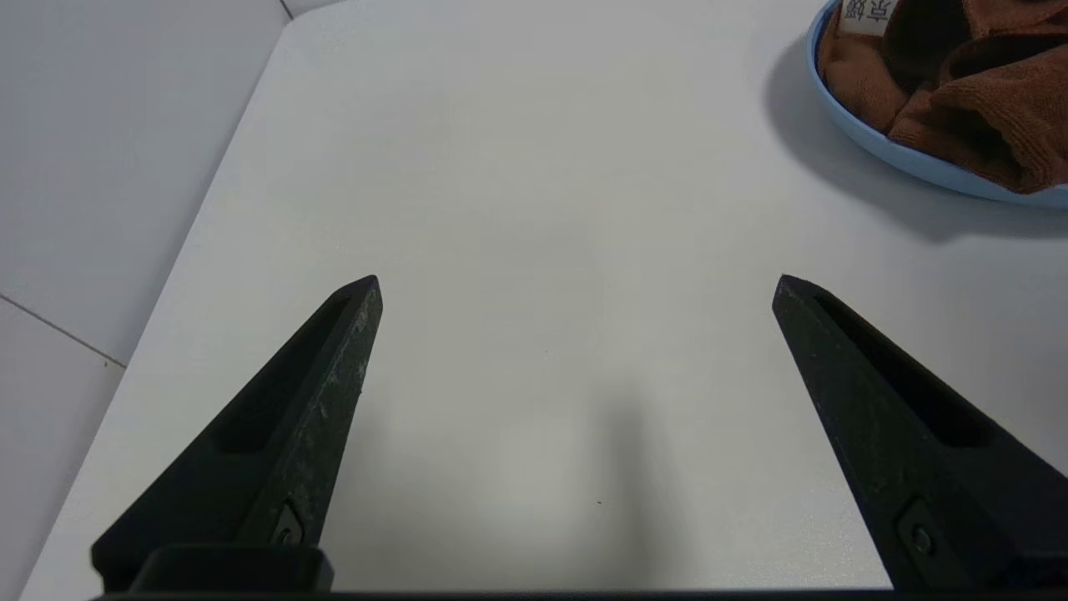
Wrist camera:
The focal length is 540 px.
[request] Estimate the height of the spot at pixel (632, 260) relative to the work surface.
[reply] 0 mm.
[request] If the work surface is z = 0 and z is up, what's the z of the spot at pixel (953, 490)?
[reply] 110 mm.
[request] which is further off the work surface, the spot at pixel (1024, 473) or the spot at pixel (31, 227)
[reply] The spot at pixel (1024, 473).
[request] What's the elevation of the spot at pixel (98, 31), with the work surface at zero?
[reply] 103 mm.
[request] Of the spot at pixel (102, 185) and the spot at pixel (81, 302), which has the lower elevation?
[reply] The spot at pixel (81, 302).
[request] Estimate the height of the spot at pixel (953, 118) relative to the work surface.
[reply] 34 mm.
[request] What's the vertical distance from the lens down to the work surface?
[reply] 193 mm.
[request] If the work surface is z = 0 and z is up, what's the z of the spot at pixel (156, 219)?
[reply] 17 mm.
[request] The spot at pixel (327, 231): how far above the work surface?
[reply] 0 mm.
